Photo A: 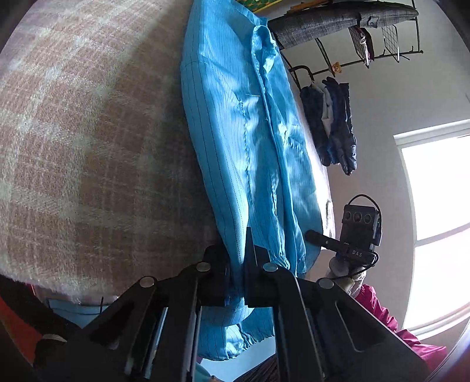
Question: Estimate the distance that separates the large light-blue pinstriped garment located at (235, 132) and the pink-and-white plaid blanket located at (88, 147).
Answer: approximately 13.4 centimeters

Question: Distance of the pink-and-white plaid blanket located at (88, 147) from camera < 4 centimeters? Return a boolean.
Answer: false

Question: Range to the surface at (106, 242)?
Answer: approximately 8.5 centimeters

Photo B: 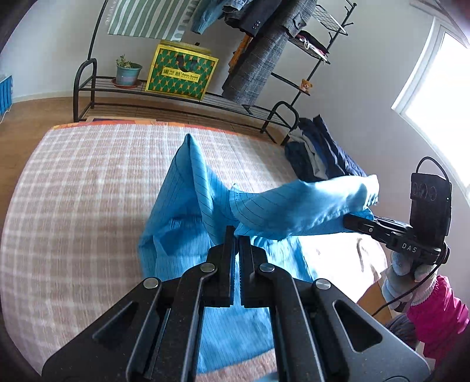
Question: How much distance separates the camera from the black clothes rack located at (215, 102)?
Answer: approximately 107.7 centimeters

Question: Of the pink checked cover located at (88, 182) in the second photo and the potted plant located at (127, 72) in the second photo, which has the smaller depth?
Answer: the pink checked cover

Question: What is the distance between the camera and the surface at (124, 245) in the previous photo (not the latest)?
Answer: approximately 9.4 centimeters

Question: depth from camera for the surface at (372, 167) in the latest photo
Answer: approximately 105.6 centimeters

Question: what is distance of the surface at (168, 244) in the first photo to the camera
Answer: approximately 11.9 centimeters

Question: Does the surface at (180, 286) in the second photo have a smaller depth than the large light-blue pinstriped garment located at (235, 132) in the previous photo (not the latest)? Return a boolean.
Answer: true

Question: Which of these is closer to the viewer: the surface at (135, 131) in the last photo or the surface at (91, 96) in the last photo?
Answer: the surface at (135, 131) in the last photo

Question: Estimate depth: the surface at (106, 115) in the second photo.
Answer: approximately 86.6 centimeters

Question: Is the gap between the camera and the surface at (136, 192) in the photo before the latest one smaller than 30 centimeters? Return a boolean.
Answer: true

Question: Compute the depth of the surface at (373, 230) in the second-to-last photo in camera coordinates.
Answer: approximately 23.0 centimeters

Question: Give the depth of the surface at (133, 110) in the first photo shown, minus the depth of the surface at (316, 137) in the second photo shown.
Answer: -45.6 centimeters

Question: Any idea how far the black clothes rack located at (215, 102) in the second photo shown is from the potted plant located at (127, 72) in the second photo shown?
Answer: approximately 58.8 centimeters

